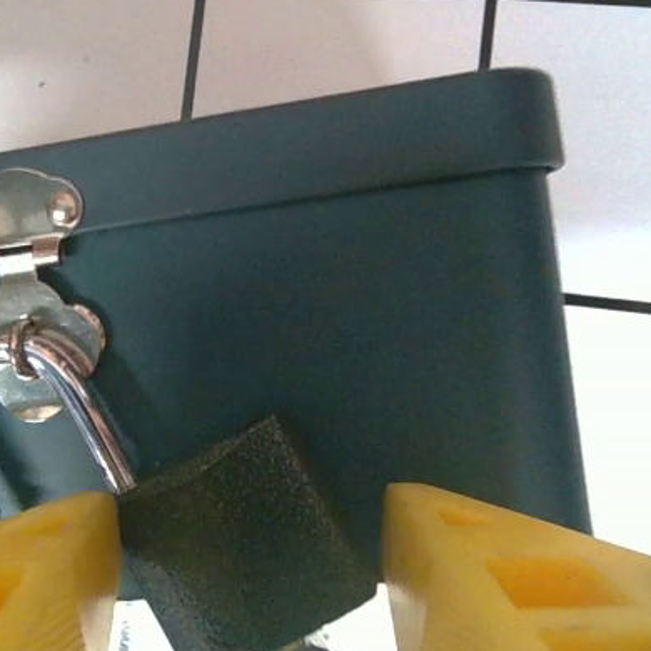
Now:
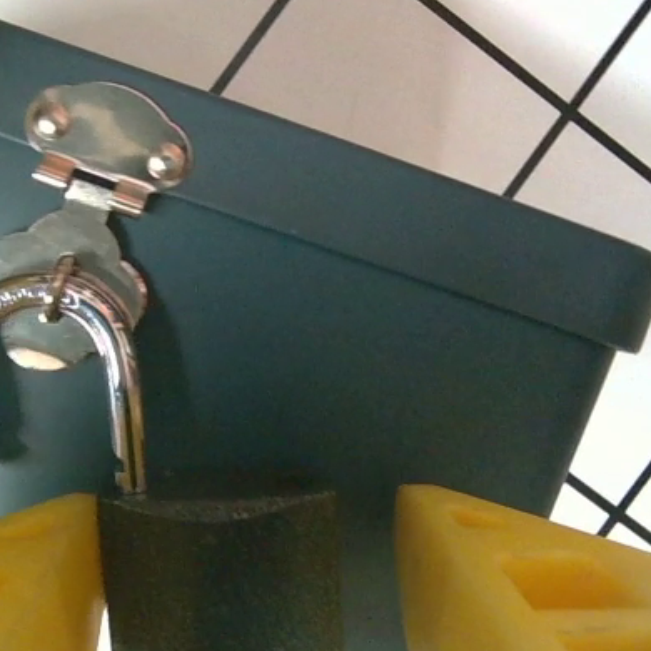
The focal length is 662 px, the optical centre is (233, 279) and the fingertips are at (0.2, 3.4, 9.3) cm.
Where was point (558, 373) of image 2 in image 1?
[499, 217]
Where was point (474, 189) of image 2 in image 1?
[335, 101]
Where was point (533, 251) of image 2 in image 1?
[409, 120]
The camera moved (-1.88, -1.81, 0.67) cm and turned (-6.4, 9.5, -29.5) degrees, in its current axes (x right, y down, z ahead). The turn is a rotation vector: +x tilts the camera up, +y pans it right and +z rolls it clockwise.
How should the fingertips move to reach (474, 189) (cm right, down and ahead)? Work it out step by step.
Match in image 1: (335, 101)
Lens distortion: small
With the camera's turn undone = (335, 101) rotated by (6.4, -9.5, 29.5) degrees = (324, 75)
Shift in x = 324 - 474 = -150 px
Pixels from centre = 324 - 233 = 91 px
Depth = (focal length * move right - pixels from centre * move ahead) / shift = (662 * (-1.88) - 91 * 0.67) / (-150) = (-1244.56 - 60.97) / (-150) = -1305.53 / (-150) = 8.7 cm
Right of the camera = (x - centre x) * depth / focal length = (474 - 233) * 8.7 / 662 = 3.2 cm
Down from the camera = (y - centre y) * depth / focal length = (189 - 279) * 8.7 / 662 = -1.2 cm
From the fingertips = (right, down, depth) - fingertips = (3.2, -1.2, 8.7) - (0.2, 3.4, 9.3) = (3.0, -4.6, -0.6) cm
Between the fingers? no
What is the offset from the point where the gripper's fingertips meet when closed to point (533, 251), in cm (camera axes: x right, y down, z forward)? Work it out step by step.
Match in image 1: (409, 120)
Lens distortion: small
With the camera's turn undone = (409, 120) rotated by (6.4, -9.5, 29.5) degrees = (375, 130)
Shift in x = 375 - 533 = -158 px
Pixels from centre = 375 - 233 = 142 px
Depth = (focal length * move right - pixels from centre * move ahead) / shift = (662 * (-1.88) - 142 * 0.67) / (-158) = (-1244.56 - 95.14) / (-158) = -1339.7 / (-158) = 8.5 cm
Right of the camera = (x - centre x) * depth / focal length = (533 - 233) * 8.5 / 662 = 3.9 cm
Down from the camera = (y - centre y) * depth / focal length = (251 - 279) * 8.5 / 662 = -0.4 cm
From the fingertips = (right, down, depth) - fingertips = (3.9, -0.4, 8.5) - (0.2, 3.4, 9.3) = (3.7, -3.8, -0.8) cm
Between the fingers? no
